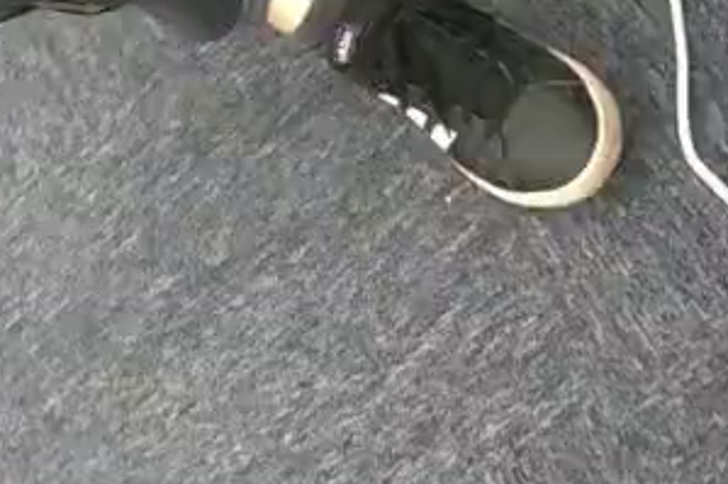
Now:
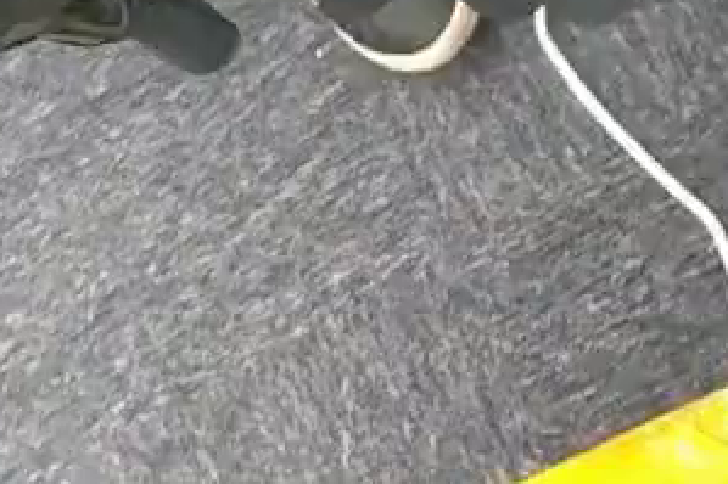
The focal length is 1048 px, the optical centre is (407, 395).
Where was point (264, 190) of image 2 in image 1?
[402, 345]
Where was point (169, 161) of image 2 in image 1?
[297, 324]
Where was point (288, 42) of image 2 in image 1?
[414, 191]
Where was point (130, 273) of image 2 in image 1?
[265, 444]
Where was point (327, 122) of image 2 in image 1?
[464, 269]
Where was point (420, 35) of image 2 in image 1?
[558, 170]
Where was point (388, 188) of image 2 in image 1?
[538, 331]
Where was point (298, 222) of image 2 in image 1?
[443, 375]
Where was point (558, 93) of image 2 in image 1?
[715, 214]
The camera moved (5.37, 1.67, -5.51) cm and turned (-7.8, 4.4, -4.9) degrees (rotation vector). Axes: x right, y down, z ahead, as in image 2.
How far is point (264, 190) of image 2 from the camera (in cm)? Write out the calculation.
Same point in image 1: (402, 345)
Lens distortion: small
Corrected for the turn = (402, 345) rotated by (7.8, -4.4, 4.9) degrees = (331, 196)
Disparity in x = 331 − 264 = 67 px
Pixels from centre = 331 − 407 = -76 px
Depth = (focal length × move right − pixels from centre × move ahead) / disparity = (1048 × 5.37 − (-76) × (-5.51)) / 67 = (5627.76 − 418.76) / 67 = 5209 / 67 = 77.7 cm
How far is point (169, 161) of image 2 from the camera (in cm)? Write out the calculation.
Same point in image 1: (297, 324)
Lens distortion: small
Corrected for the turn = (297, 324) rotated by (7.8, -4.4, 4.9) degrees = (225, 164)
Disparity in x = 225 − 169 = 56 px
Pixels from centre = 225 − 407 = -182 px
Depth = (focal length × move right − pixels from centre × move ahead) / disparity = (1048 × 5.37 − (-182) × (-5.51)) / 56 = (5627.76 − 1002.82) / 56 = 4624.94 / 56 = 82.6 cm
